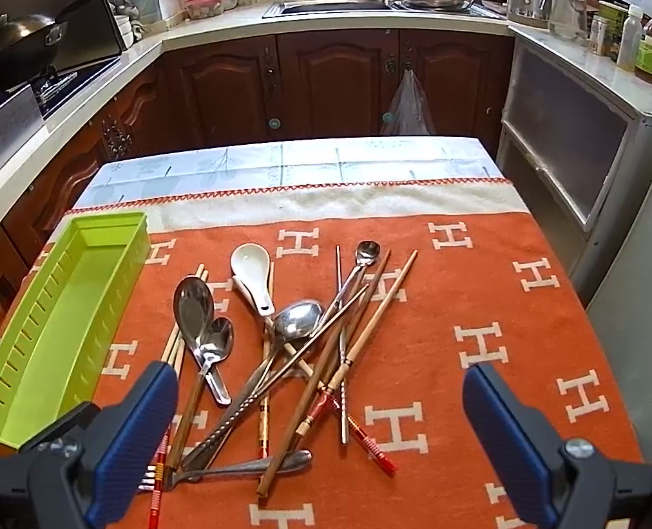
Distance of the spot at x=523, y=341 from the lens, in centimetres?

About 33.2 centimetres.

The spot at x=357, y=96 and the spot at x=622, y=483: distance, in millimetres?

About 1233 millimetres.

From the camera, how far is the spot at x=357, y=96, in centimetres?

About 115.1 centimetres.

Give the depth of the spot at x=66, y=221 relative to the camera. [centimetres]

About 50.1 centimetres.

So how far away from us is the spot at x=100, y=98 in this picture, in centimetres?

About 68.2 centimetres.

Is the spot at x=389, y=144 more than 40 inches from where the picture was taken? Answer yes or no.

No.

